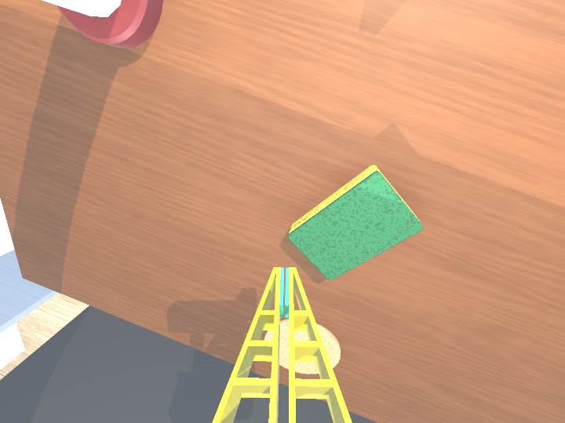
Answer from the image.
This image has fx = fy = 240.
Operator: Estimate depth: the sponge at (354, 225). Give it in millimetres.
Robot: 208mm.
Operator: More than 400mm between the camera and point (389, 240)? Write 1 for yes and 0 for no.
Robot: 0
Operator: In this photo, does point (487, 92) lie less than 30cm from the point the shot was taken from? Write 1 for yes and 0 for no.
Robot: 1
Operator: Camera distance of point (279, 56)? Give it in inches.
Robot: 7in.
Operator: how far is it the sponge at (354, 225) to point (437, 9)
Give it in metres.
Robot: 0.16m.
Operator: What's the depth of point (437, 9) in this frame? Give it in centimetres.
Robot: 16cm.
